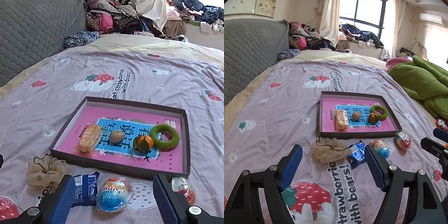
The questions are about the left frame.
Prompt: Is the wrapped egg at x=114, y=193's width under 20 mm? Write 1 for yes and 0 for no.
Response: 0

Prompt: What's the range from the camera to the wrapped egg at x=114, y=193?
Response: 244 mm

